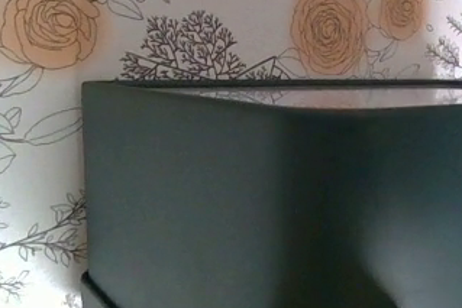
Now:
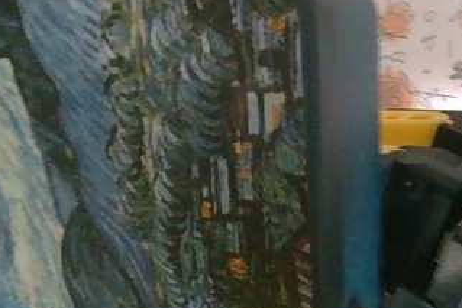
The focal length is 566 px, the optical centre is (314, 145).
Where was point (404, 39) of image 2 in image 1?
out of view
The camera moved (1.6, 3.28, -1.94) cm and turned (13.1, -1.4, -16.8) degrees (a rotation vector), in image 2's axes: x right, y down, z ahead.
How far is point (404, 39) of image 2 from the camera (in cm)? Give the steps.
In image 1: out of view, so can't triangulate
Depth ~ 27.5 cm
